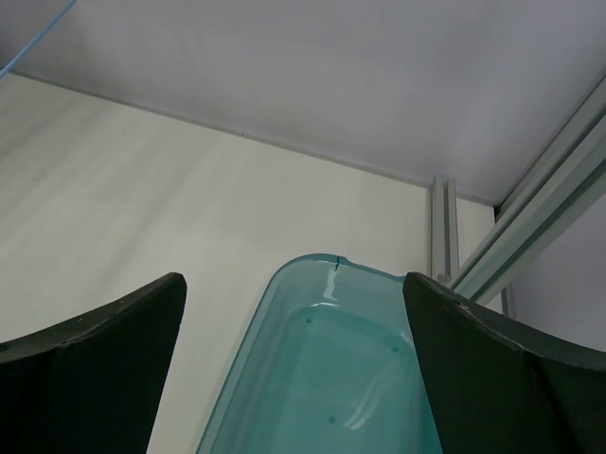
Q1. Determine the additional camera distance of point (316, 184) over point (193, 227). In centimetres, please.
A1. 9.7 cm behind.

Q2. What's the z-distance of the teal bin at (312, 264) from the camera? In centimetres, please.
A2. About 50.0 cm.

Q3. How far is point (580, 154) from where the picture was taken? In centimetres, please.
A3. It's roughly 29.5 cm from the lens.

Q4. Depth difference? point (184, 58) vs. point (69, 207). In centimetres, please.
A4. Point (184, 58) is farther by 9.9 cm.

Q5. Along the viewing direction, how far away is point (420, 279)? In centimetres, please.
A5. About 13.4 cm.

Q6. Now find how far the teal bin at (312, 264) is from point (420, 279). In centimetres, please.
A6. They're about 36.9 cm apart.

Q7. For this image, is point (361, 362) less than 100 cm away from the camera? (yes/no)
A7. Yes

